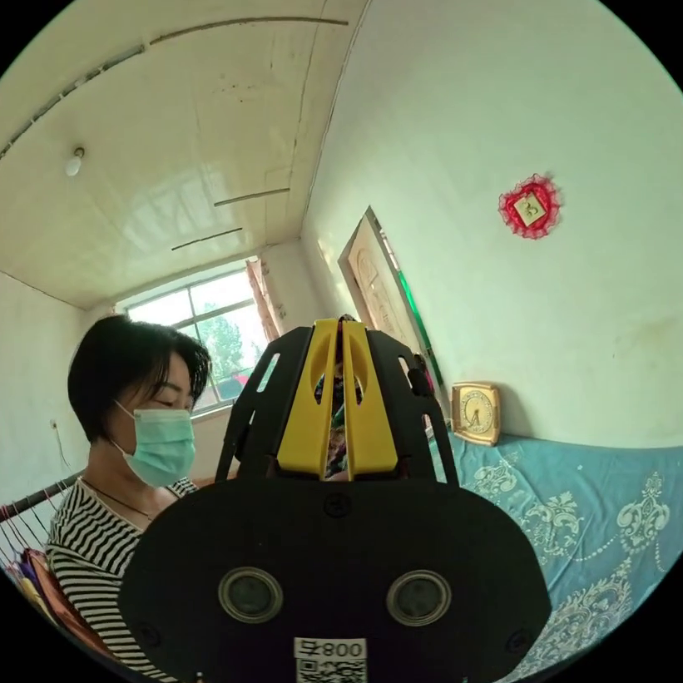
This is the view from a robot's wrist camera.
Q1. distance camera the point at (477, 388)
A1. The camera is 1598 millimeters from the point at (477, 388).

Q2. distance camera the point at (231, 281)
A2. The camera is 3942 millimeters from the point at (231, 281).

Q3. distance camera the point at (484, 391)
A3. The camera is 1519 millimeters from the point at (484, 391).

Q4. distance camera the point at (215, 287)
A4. The camera is 3846 millimeters from the point at (215, 287).

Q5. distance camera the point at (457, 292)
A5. The camera is 1523 millimeters from the point at (457, 292).

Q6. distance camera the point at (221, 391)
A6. The camera is 3537 millimeters from the point at (221, 391).

